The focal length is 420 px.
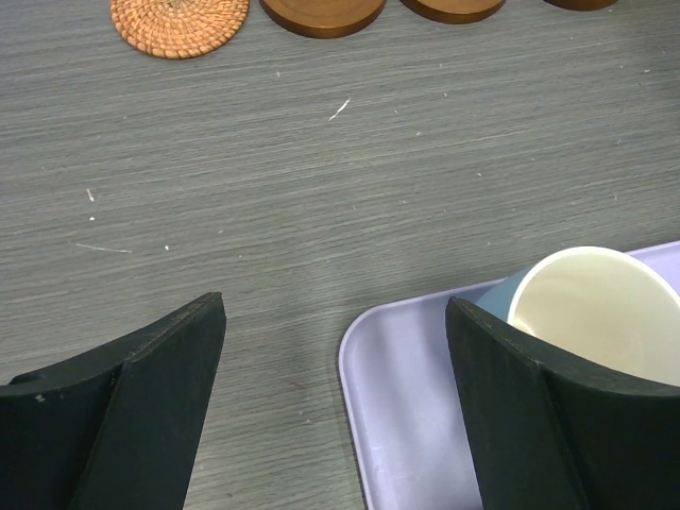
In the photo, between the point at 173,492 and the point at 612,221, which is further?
the point at 612,221

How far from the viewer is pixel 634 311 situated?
0.613ft

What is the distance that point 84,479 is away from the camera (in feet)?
0.230

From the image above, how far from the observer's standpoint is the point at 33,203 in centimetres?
27.8

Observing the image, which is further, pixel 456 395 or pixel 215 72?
pixel 215 72

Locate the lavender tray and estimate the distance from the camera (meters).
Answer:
[394, 425], 0.248 meters

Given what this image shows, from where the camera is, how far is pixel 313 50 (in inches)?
12.79

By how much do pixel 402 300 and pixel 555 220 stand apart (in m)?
0.127

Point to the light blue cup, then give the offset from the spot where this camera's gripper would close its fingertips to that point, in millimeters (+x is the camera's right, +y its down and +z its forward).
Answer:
[595, 309], offset (129, 10, 55)

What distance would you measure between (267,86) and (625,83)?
28.7cm

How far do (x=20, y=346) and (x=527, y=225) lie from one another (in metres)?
0.339

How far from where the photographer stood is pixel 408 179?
29.8cm

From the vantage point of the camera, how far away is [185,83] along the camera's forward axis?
0.310 m

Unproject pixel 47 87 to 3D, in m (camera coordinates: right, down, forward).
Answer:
(-0.216, -0.124, 0.303)

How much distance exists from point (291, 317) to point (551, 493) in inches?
7.89

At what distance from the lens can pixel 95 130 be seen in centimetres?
29.5

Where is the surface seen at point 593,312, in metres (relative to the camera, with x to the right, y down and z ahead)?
(0.127, 0.028, 0.208)

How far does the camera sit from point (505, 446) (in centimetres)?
9.7

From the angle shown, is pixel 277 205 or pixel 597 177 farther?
pixel 597 177
